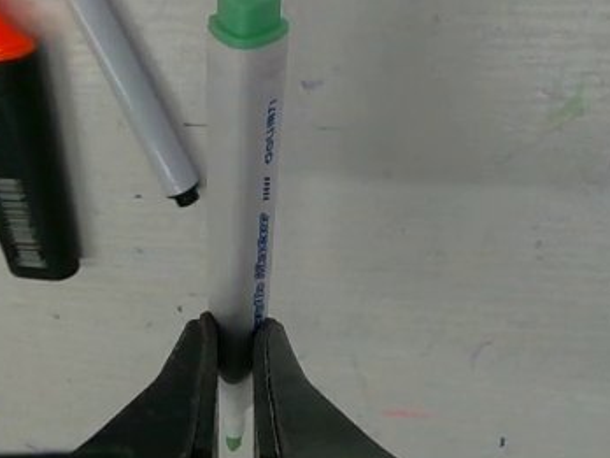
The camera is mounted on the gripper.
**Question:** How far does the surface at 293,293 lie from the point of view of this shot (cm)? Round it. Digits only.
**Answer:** 21

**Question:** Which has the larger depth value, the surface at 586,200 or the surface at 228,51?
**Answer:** surface at 586,200

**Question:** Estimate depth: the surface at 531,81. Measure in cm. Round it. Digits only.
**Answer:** 17

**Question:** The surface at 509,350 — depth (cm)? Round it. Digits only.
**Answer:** 21

